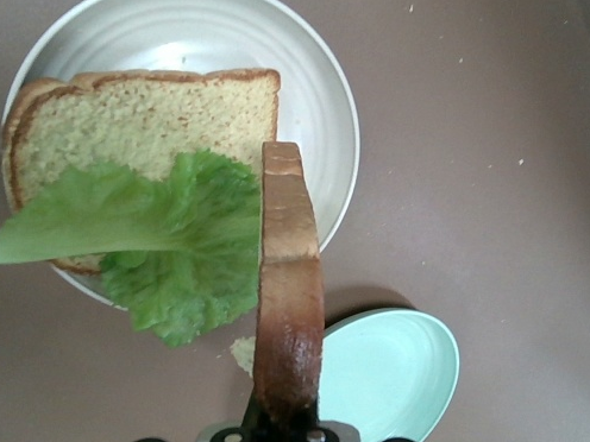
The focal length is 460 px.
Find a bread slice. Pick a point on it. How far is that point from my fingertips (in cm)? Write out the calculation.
Where the fingertips would meet: pixel (285, 402), depth ≈ 16.4 cm
Bread slice: pixel (135, 119), depth ≈ 23.5 cm
Ahead = object depth - fingertip depth = 23.5 - 16.4 = 7.1 cm
Right of the fingertips ≈ -8.1 cm
Down from the fingertips ≈ -11.8 cm
Straight-line distance = √(ahead² + right² + down²) = √(7.1² + (-8.1)² + (-11.8)²) = 16.0 cm
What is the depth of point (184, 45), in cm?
25.5
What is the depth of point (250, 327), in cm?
35.5
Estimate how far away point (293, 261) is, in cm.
13.1
